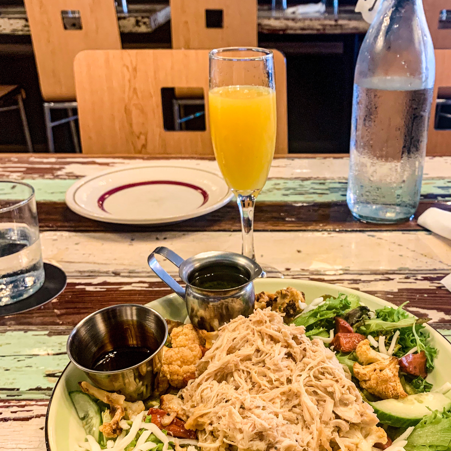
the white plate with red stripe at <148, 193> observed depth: 0.790 metres.
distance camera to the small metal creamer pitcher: 0.543 metres.
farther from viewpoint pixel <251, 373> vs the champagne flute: The champagne flute.
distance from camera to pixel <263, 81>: 0.644 metres.
